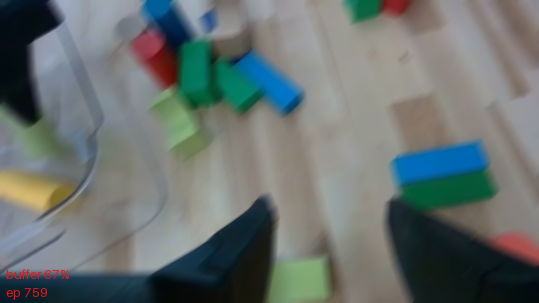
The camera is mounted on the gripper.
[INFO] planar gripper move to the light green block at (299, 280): 1 centimeter to the left, 11 centimeters down
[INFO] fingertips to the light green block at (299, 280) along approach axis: 10 centimeters
